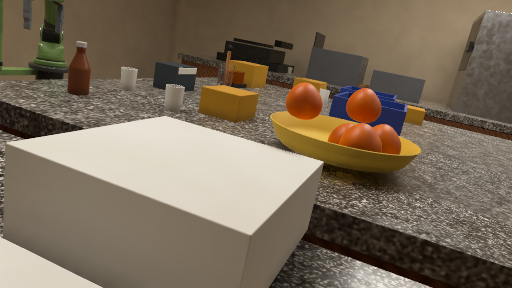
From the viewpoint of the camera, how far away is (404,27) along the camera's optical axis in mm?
5029

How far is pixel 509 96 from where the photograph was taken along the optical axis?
3791mm

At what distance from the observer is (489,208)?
0.963 meters

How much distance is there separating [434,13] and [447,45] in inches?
17.42

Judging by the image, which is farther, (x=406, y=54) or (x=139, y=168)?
(x=406, y=54)

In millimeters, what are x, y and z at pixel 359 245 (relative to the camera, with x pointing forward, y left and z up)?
(752, -205, -201)

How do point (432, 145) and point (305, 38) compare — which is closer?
point (432, 145)

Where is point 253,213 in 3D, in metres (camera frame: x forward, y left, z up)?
(0.364, 0.002, -0.067)

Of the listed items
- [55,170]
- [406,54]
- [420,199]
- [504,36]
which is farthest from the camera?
[406,54]

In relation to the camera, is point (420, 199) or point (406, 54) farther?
point (406, 54)

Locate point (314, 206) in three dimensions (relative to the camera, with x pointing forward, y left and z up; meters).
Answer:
(0.774, -0.119, -0.127)

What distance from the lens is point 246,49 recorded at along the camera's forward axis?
479.0 centimetres

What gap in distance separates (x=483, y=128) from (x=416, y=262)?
3.564m

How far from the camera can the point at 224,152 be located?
540mm

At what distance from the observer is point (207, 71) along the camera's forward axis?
4688mm

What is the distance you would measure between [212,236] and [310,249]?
11.36 inches

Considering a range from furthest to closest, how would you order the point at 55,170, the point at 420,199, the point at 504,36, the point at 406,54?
the point at 406,54 > the point at 504,36 > the point at 420,199 > the point at 55,170

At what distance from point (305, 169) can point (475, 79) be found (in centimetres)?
404.1

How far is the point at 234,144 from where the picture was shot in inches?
23.30

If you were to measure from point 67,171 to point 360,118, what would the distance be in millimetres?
965

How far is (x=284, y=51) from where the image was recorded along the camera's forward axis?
18.644ft

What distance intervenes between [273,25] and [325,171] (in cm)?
502.7

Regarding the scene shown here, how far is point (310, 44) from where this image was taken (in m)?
5.523
